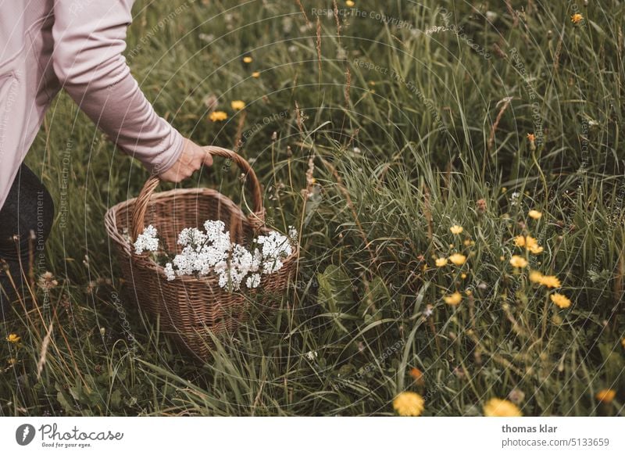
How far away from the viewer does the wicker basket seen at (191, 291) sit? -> about 1.69m
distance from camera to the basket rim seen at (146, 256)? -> about 1.73m
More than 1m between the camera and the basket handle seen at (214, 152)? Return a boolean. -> true
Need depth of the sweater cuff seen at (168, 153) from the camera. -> about 1.69m
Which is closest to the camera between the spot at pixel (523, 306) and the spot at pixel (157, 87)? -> the spot at pixel (523, 306)
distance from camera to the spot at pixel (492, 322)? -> about 1.65m
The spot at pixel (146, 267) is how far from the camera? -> about 1.71m
